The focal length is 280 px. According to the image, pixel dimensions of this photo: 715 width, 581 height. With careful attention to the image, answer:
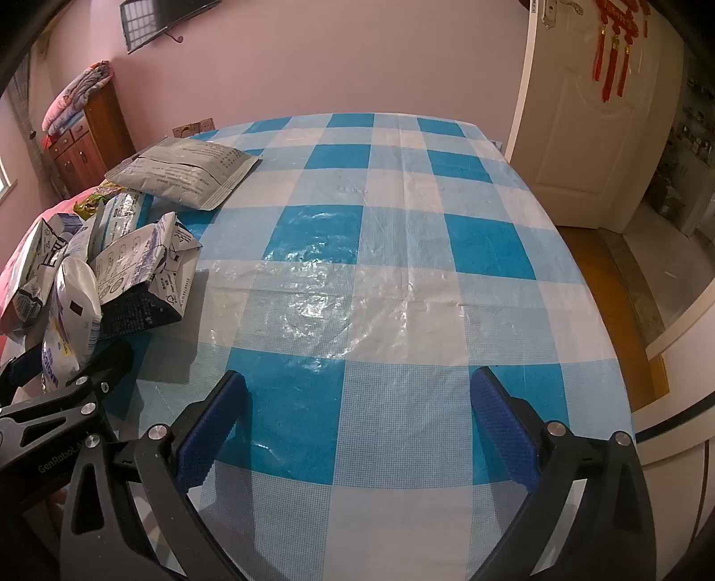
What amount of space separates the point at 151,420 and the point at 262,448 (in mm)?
64

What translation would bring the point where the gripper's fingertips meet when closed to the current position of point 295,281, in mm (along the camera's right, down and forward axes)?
(-37, -45, 19)

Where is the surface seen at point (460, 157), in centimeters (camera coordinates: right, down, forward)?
(10.2, -14.2, 24.2)

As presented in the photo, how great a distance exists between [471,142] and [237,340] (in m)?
0.32

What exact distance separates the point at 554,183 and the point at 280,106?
1.33 meters

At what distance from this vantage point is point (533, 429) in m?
0.06

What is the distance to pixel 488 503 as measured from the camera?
3.18 inches

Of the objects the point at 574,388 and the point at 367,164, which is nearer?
the point at 574,388

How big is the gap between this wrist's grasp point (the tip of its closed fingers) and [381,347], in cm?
1.6

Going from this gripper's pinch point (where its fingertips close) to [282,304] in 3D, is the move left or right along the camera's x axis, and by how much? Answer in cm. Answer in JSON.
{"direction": "left", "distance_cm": 4.1}

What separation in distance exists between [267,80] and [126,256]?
138.9 cm

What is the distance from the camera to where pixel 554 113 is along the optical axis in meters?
0.62

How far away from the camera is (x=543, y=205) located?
3.161 feet

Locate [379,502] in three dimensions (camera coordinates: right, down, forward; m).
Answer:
(0.008, 0.081, 0.085)

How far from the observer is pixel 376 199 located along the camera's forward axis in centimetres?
19.2

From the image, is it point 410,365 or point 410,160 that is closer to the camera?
point 410,365

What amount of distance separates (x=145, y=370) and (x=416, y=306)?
0.15m

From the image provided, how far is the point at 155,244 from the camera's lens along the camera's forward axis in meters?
0.11

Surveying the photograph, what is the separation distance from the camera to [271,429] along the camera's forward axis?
0.336 ft

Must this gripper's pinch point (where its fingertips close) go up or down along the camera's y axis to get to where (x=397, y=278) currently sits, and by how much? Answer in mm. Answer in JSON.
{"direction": "up", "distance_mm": 46}

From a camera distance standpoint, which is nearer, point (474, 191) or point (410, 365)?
point (410, 365)

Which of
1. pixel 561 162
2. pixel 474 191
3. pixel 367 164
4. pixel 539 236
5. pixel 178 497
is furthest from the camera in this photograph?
pixel 561 162

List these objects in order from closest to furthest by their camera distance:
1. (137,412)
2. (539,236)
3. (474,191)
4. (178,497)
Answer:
(178,497)
(137,412)
(539,236)
(474,191)

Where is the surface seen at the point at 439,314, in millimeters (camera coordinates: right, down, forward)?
(40, 9, 136)

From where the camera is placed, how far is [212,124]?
3.914 ft

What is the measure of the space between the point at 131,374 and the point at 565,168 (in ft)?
4.31

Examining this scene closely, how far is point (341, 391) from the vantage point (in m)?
0.11
